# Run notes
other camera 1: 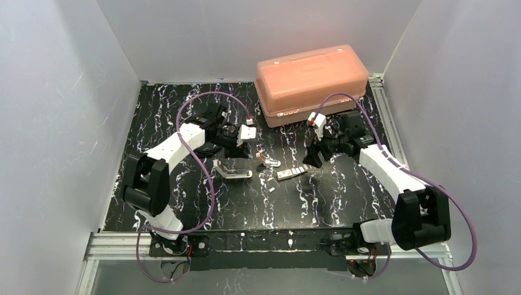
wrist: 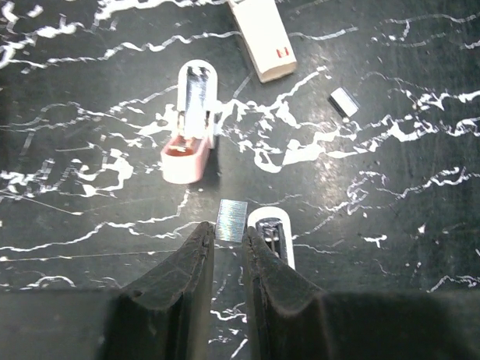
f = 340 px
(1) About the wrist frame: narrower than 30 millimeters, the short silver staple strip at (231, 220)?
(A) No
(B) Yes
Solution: B
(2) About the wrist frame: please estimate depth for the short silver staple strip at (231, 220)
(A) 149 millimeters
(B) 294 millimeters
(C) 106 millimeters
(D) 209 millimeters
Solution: A
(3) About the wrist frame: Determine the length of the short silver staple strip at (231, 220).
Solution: 19 millimeters
